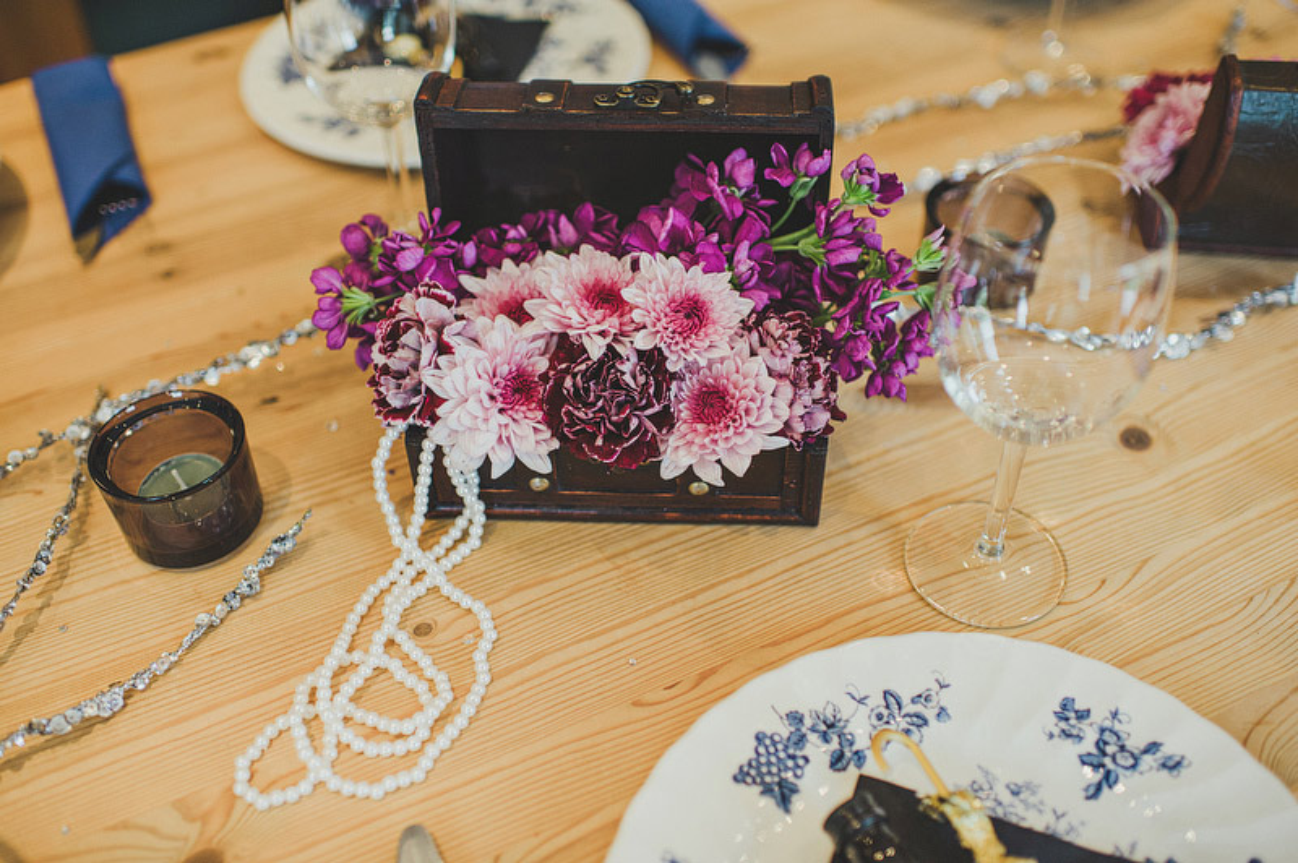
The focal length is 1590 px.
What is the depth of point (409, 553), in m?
0.768
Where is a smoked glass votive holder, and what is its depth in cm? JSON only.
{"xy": [177, 477], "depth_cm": 77.2}
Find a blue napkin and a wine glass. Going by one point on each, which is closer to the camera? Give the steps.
Blue napkin: at (90, 150), depth ≈ 98.9 cm
Wine glass: at (1039, 360), depth ≈ 71.1 cm
Comparison: 71.1 < 98.9
Closer to the camera: wine glass
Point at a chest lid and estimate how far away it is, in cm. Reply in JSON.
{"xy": [594, 138], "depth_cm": 79.3}
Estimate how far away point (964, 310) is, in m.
0.682
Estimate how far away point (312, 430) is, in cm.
84.4
